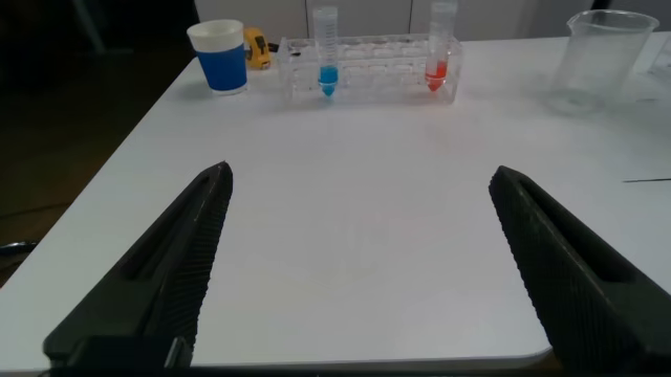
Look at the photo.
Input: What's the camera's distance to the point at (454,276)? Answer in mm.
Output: Around 259mm.
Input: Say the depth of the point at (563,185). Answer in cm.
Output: That's 33.1cm.
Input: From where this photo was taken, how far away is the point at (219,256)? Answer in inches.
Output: Depth: 11.3in.
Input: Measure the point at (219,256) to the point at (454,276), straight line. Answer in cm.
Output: Roughly 19.1cm in a straight line.
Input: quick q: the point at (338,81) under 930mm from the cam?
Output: yep
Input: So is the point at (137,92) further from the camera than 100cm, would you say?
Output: yep
